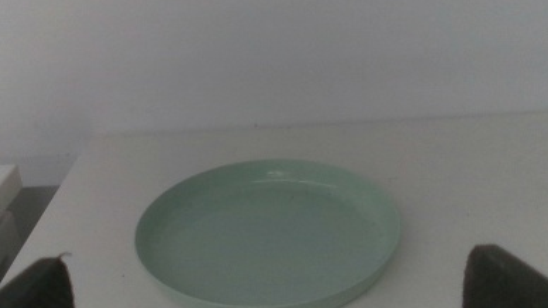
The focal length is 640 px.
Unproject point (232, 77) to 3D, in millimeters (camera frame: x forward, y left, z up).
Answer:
(619, 41, 75)

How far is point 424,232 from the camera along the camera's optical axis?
1.500 feet

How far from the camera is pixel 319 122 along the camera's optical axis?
0.64 m

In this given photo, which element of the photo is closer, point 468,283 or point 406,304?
point 468,283

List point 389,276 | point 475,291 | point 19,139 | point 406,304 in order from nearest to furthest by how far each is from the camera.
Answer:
point 475,291
point 406,304
point 389,276
point 19,139

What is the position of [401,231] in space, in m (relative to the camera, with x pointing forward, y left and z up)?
(0.432, -0.085, -0.051)

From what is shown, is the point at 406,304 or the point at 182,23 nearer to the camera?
the point at 406,304

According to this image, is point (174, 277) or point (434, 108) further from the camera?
point (434, 108)

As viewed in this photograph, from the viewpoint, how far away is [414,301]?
392 millimetres

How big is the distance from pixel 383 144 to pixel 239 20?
6.94 inches

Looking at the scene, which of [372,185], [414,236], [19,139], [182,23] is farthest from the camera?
[19,139]

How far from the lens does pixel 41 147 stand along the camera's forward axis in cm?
65.8

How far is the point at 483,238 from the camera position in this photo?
0.45 meters

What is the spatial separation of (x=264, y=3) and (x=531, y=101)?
275 millimetres

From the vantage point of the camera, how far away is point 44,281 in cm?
10.3

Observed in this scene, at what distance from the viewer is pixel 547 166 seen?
532mm

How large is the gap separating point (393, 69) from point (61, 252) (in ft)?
1.12

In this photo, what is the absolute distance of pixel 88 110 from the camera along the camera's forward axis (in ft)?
2.09

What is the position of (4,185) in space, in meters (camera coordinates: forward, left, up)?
(0.572, 0.242, -0.029)

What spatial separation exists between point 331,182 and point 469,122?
18.7cm

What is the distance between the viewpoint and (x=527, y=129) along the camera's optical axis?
1.961 feet

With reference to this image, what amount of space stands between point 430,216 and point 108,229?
243 mm

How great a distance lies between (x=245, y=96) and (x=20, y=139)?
9.36 inches
